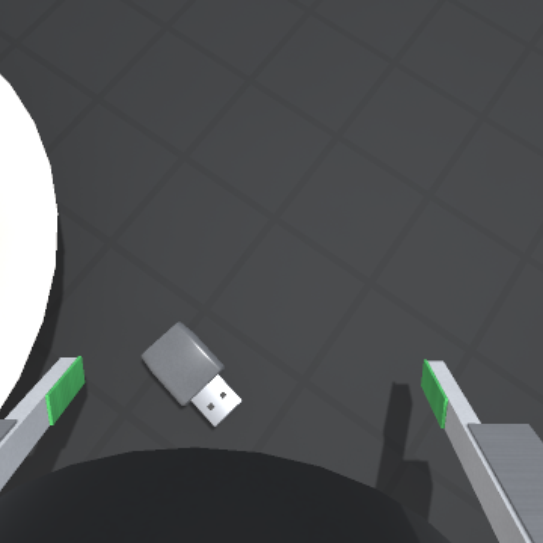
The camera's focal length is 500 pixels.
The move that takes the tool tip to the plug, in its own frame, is twenty-one millimetres to the left, six millimetres down and nine millimetres forward.
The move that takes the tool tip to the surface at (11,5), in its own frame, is one hundred four millimetres to the left, one hundred seventeen millimetres up and ninety-five millimetres forward.
